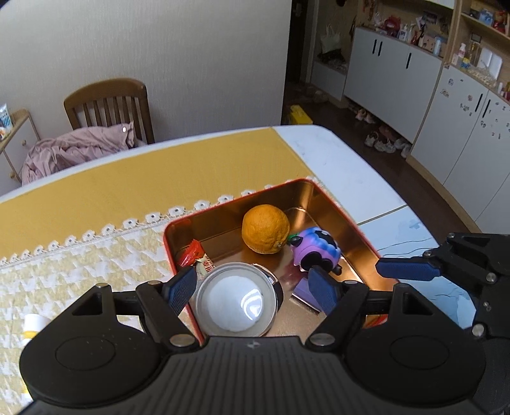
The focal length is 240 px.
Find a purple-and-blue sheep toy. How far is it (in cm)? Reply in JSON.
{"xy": [312, 247], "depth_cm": 22.2}
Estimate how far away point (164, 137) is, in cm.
109.3
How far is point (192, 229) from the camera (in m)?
0.251
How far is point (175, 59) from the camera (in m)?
0.836
